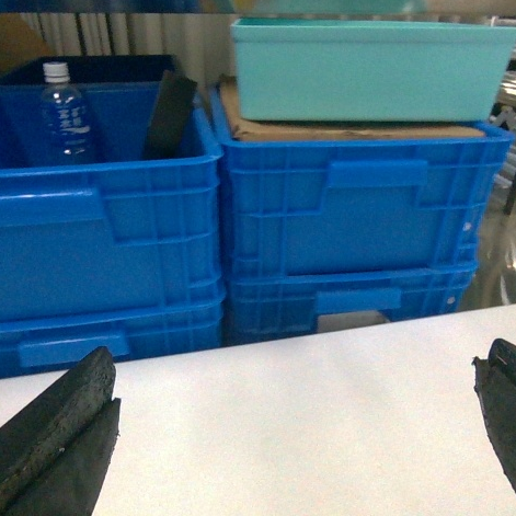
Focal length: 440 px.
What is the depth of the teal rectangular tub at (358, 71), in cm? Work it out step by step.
Real span ~ 29.7 cm
Endpoints: (237, 68), (502, 75)
Span in pixels = sqrt((502 - 237)**2 + (75 - 68)**2) = 265 px
Distance = focal length * real span / span in pixels = 440 * 29.7 / 265 = 49.3 cm
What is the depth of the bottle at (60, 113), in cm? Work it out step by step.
Real span ~ 6.3 cm
Endpoints: (42, 118), (86, 108)
Span in pixels = sqrt((86 - 42)**2 + (118 - 108)**2) = 45 px
Distance = focal length * real span / span in pixels = 440 * 6.3 / 45 = 61.6 cm
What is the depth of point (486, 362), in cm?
10.0
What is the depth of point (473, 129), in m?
0.51
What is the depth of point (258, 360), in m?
0.47
